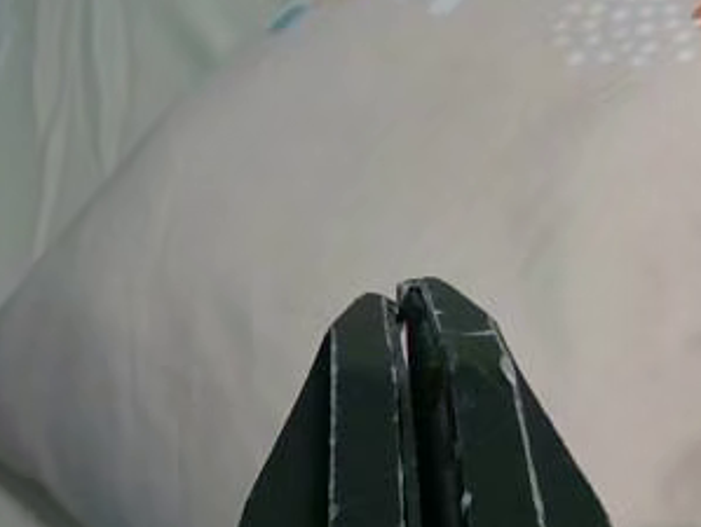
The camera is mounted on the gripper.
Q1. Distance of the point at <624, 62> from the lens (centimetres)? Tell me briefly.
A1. 38.9 centimeters.

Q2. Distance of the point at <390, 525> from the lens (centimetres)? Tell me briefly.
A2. 7.2 centimeters.

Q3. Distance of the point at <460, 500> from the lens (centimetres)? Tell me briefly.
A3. 7.3 centimeters.

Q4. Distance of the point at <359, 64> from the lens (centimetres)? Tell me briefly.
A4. 43.8 centimeters.

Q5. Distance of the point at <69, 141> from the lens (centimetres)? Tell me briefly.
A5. 70.0 centimeters.

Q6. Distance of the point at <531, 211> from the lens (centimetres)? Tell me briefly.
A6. 35.1 centimeters.

